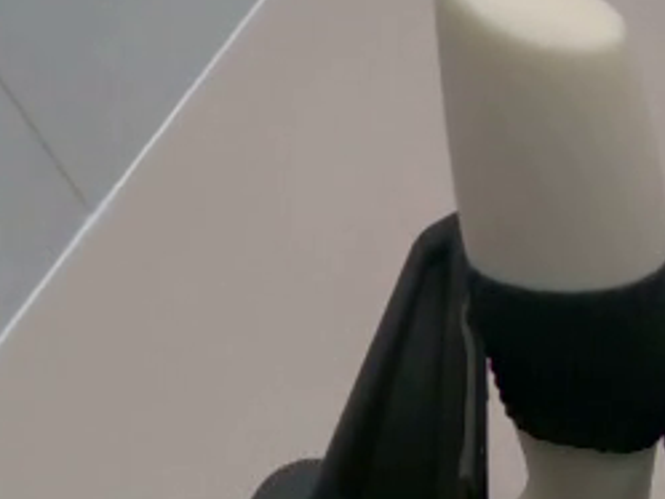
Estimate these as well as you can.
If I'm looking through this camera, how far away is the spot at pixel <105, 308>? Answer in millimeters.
Approximately 539 millimeters
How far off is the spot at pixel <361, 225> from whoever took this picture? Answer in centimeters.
Approximately 53.8 centimeters
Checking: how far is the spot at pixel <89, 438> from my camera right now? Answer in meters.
Approximately 0.473 meters
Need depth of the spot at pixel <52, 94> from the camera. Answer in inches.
Approximately 22.0 inches
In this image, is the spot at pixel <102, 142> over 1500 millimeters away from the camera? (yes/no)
No
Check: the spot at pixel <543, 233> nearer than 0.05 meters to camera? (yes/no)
No
